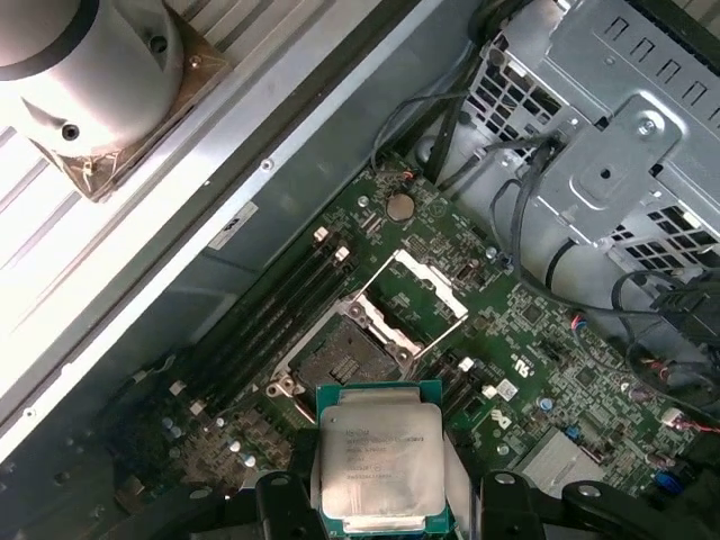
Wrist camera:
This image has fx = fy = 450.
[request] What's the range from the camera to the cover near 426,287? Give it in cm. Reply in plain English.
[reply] 32.4 centimetres or so.
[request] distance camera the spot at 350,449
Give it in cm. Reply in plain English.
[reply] I'd say 15.5 centimetres.
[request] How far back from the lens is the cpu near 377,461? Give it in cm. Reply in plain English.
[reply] The depth is 15.4 centimetres.
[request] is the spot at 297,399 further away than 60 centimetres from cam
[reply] Nope
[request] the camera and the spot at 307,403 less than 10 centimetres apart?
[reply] Nope
